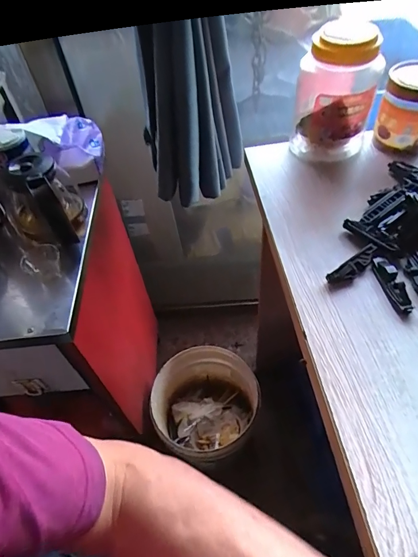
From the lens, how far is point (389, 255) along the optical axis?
45.0cm

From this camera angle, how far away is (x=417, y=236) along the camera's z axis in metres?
0.45

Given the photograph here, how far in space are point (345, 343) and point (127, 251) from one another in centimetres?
73.2

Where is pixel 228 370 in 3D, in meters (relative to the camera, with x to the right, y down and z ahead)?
(0.053, 0.254, 1.044)

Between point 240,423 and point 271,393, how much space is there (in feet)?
0.70

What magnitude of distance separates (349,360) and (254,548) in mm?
194

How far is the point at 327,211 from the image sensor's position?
0.62 metres

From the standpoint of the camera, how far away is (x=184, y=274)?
1318 millimetres

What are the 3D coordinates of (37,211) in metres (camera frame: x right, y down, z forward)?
(-0.247, -0.096, 0.542)

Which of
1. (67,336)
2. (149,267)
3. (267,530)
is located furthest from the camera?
(149,267)

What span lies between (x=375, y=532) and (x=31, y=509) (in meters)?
0.25

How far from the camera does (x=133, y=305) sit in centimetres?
115.5

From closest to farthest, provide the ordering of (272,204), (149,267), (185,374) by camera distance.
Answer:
(272,204) < (185,374) < (149,267)

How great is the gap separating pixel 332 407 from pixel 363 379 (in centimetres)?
4.8

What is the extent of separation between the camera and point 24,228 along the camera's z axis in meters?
0.58

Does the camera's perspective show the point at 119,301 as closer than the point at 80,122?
No

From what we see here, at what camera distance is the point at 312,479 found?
1.16m

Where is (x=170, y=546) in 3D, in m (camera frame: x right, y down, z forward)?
(-0.027, 0.193, 0.271)

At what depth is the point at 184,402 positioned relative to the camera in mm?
1024

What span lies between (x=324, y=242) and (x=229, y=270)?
84.3 centimetres

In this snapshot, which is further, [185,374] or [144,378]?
[144,378]

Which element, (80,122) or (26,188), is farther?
(80,122)

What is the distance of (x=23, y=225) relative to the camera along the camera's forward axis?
583 millimetres
